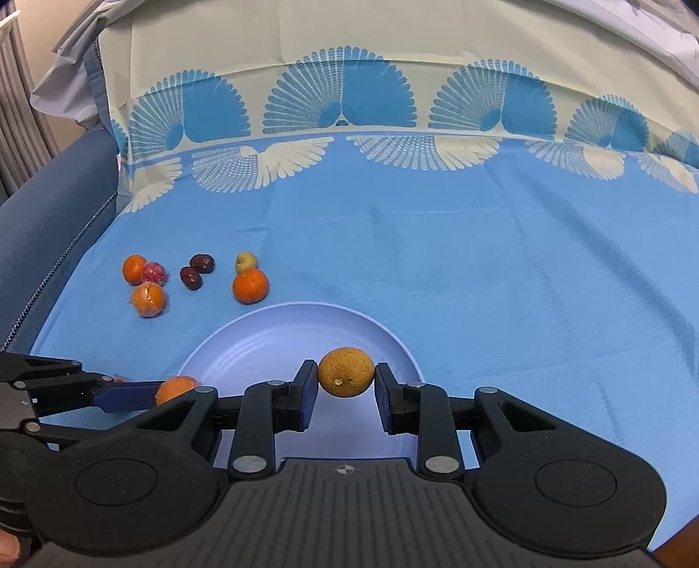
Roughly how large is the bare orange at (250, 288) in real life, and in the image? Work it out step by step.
Real span ≈ 3.4 cm
Edge pixels: (246, 270), (254, 303)
Span in pixels = sqrt((254 - 246)^2 + (303 - 270)^2) = 34 px
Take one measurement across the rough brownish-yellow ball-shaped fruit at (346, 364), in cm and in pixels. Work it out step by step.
Real span ≈ 2.2 cm
Edge pixels: (346, 347), (346, 397)
Span in pixels = 397 - 347 = 50 px
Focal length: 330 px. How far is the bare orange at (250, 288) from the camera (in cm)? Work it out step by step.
Depth = focal length * real span / span in pixels = 330 * 3.4 / 34 = 33.0 cm
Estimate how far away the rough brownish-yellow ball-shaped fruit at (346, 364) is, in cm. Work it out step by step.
Depth = focal length * real span / span in pixels = 330 * 2.2 / 50 = 14.5 cm
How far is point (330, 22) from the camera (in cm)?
41.3
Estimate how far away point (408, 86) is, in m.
0.484
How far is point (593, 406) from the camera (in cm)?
19.5
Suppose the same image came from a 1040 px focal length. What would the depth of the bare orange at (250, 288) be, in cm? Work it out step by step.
Depth = focal length * real span / span in pixels = 1040 * 3.4 / 34 = 104.0 cm
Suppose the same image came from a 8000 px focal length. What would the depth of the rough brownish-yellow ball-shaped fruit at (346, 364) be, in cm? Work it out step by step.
Depth = focal length * real span / span in pixels = 8000 * 2.2 / 50 = 352.0 cm
